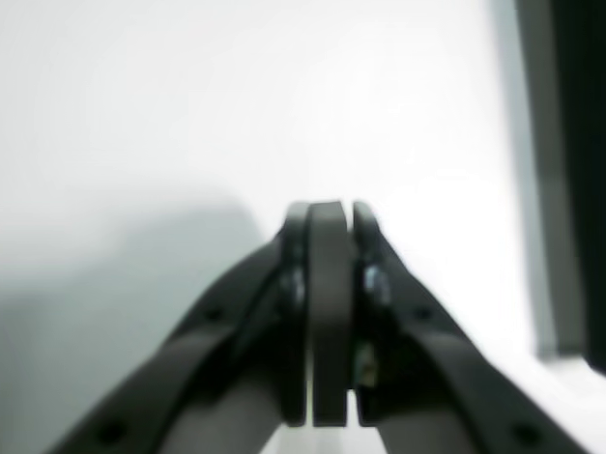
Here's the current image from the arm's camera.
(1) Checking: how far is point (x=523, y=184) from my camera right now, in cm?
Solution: It's 16.1 cm away.
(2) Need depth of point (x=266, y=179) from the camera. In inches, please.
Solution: About 6.3 in from the camera.
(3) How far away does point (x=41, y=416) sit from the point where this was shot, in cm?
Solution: I'd say 16.1 cm.
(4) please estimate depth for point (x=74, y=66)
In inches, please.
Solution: Estimated at 6.4 in.
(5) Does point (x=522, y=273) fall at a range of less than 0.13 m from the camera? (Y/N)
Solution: N
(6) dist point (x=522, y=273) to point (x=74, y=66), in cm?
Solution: ~15.1 cm
